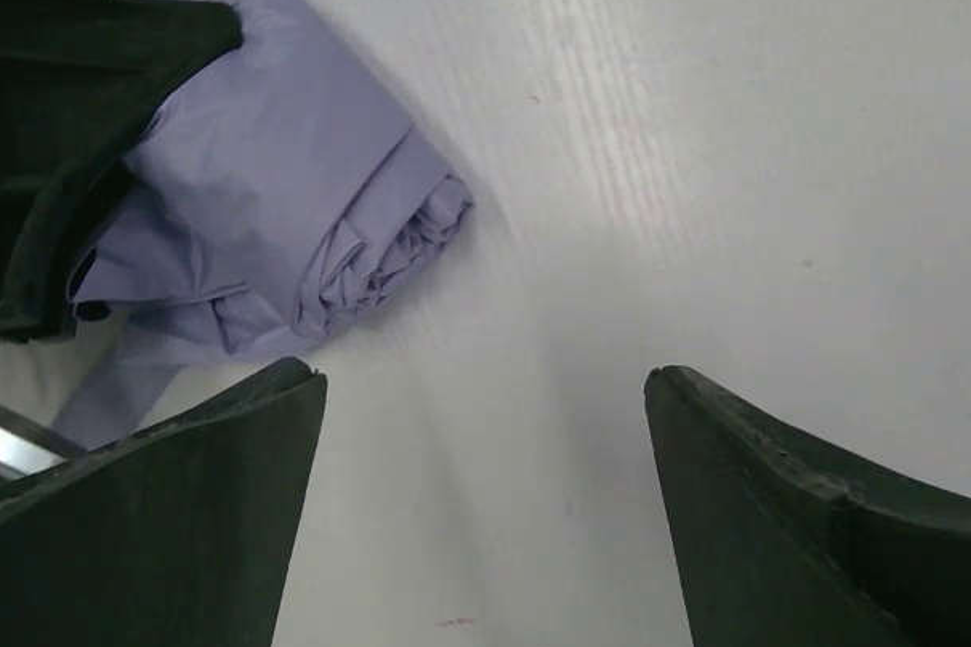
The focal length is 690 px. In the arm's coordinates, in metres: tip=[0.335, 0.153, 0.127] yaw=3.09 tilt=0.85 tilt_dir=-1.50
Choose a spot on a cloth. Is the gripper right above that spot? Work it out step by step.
Cloth: at (297, 205)
Spot straight below the gripper: (525, 332)
Offset right in the image ≈ -0.068 m
Offset up in the image ≈ 0.044 m
Image right, in the arm's axes = (cos(yaw), sin(yaw)) = (cos(3.09), sin(3.09)) = (-0.999, 0.052)
Image up, in the arm's axes = (-sin(yaw), cos(yaw)) = (-0.052, -0.999)
Move = offset right * image right + offset up * image up = -0.068 * (-0.999, 0.052) + 0.044 * (-0.052, -0.999) = (0.066, -0.047) m
Goal = tip + move = (0.335, 0.153) + (0.066, -0.047) = (0.401, 0.106) m
Length of the move = sqrt(0.066^2 + (-0.047)^2) = 0.081 m
Lined up (within 0.02 m)? 0.081 >= 0.02, so no
